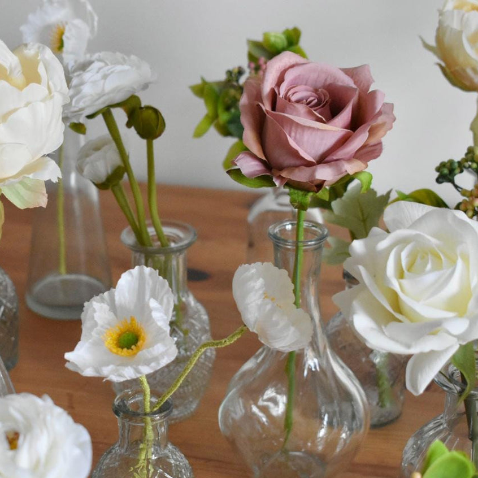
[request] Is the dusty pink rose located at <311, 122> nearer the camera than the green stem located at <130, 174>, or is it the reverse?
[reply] The dusty pink rose
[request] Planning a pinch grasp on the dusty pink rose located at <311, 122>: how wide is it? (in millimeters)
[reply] 73 millimeters
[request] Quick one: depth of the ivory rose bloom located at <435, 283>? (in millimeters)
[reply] 575 millimeters
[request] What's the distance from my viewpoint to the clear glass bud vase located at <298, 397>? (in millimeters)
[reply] 758 millimeters
